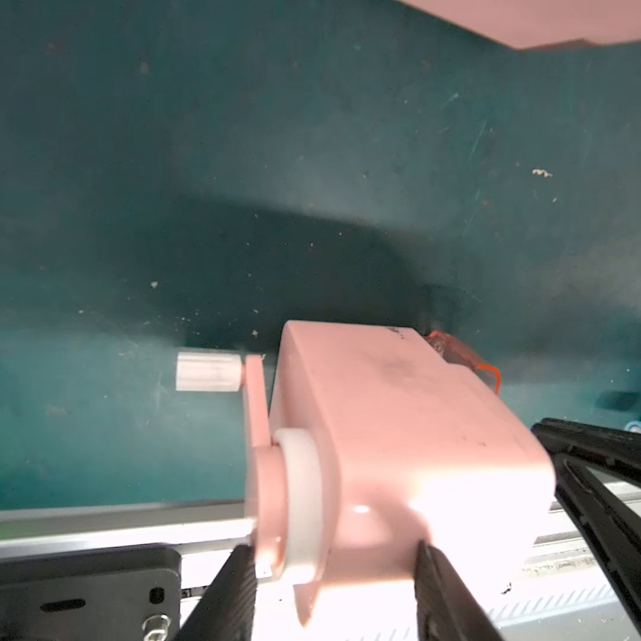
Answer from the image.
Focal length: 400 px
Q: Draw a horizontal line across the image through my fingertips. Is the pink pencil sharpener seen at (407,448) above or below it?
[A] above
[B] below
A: [A] above
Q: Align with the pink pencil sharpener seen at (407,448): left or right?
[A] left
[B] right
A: [B] right
